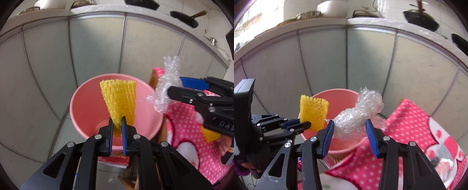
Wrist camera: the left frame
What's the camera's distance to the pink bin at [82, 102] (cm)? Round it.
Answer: 23 centimeters
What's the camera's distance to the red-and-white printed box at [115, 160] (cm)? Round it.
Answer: 29 centimeters
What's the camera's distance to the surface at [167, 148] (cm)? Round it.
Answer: 6 centimeters
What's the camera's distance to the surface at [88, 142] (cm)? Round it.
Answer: 7 centimeters
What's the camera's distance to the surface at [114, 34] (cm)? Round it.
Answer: 45 centimeters
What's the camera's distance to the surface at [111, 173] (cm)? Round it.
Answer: 40 centimeters
